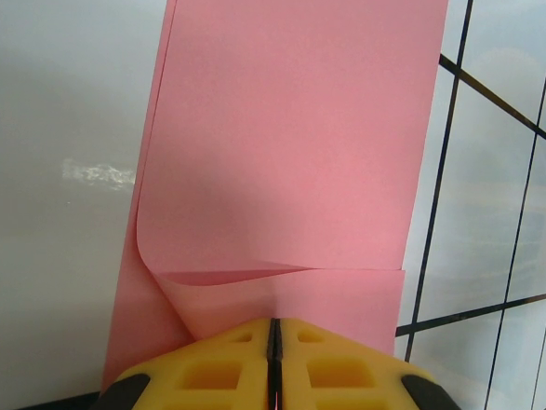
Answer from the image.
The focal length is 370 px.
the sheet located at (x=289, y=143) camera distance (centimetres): 9.1
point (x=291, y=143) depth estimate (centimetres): 9.1
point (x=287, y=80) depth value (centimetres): 8.8
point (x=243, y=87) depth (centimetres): 8.1
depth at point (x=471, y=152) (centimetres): 15.6
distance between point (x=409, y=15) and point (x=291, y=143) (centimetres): 6.4
